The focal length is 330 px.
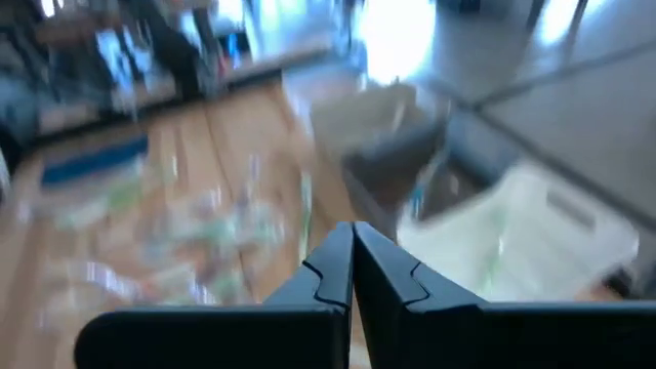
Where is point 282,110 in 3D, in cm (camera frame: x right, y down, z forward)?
(-9.3, -15.1, 71.1)

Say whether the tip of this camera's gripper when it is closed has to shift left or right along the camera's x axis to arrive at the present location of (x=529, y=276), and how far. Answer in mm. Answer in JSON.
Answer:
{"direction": "right", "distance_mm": 219}

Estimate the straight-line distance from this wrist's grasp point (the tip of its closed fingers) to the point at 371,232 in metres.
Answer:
0.01

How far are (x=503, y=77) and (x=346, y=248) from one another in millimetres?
2690

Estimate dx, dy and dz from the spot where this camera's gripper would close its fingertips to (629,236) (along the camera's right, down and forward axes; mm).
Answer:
(275, 34, 201)

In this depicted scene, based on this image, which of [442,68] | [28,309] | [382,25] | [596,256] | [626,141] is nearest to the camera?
[596,256]

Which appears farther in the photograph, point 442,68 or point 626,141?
point 442,68

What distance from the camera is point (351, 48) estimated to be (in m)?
0.86

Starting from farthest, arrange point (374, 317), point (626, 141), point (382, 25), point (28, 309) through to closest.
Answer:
1. point (382, 25)
2. point (626, 141)
3. point (28, 309)
4. point (374, 317)

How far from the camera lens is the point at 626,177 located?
1.51 m

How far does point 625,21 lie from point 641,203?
2242mm

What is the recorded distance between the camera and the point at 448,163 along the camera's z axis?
20.13 inches

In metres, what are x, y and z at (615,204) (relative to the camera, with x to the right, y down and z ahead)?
(1.244, 0.101, 1.414)

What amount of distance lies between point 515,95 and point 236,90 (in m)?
2.01

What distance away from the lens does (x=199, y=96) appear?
2.514ft

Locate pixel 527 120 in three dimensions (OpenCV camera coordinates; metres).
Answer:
(1.179, -0.355, 1.933)

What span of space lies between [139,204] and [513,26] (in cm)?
347.1

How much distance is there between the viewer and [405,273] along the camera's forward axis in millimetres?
70

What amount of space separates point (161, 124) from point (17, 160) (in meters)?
0.28

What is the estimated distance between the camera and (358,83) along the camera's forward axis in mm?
721

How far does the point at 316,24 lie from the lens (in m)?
3.41

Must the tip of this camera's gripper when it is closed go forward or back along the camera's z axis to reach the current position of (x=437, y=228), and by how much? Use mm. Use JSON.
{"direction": "forward", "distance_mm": 274}

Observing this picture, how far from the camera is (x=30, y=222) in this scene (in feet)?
1.78

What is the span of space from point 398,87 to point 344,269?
1.847 feet

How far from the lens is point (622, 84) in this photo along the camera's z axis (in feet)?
6.80

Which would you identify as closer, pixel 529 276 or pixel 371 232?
pixel 371 232

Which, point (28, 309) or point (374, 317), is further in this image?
point (28, 309)
